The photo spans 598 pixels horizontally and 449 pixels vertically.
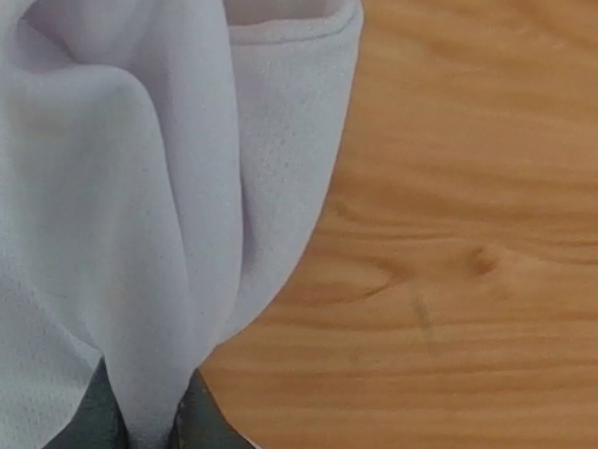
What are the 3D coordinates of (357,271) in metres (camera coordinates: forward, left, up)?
(0.237, -0.015, -0.013)

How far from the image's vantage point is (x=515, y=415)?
27.2cm

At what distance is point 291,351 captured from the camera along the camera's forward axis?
0.758ft

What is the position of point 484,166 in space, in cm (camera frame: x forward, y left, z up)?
(25.1, -5.2, 1.6)

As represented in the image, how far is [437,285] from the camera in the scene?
0.250m

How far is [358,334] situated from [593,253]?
0.279 feet

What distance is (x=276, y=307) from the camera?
22.6 centimetres

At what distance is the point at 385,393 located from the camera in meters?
0.248

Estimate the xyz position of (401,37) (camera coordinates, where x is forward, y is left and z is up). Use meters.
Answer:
(0.231, -0.026, 0.050)

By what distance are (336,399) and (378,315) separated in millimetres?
27

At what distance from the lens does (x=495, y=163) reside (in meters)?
0.252

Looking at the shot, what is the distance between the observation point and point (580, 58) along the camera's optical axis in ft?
0.855

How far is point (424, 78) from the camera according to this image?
0.237m

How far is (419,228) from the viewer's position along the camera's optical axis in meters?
0.244
